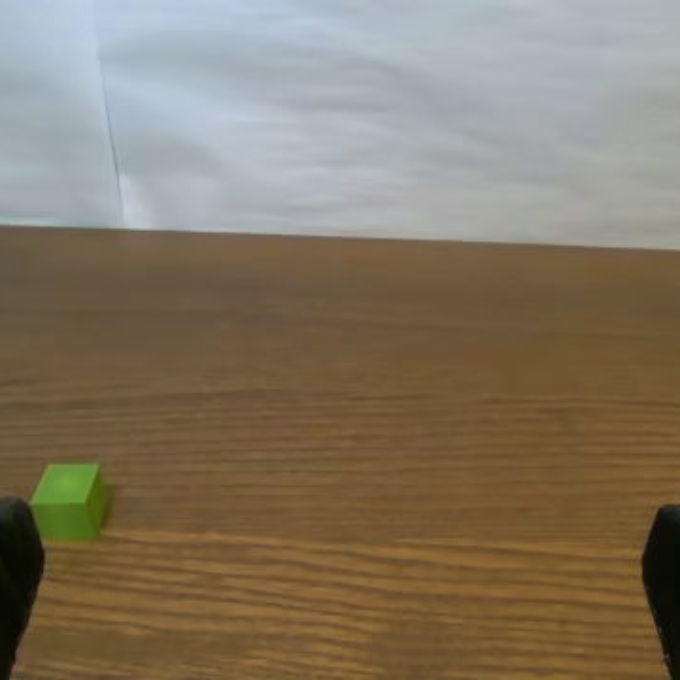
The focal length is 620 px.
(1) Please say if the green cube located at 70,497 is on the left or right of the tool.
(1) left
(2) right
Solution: 1
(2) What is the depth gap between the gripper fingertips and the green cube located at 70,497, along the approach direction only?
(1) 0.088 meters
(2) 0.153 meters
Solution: 2
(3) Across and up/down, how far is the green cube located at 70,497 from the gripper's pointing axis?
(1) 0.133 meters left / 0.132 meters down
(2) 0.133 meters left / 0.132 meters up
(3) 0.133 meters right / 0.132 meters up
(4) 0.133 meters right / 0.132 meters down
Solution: 1
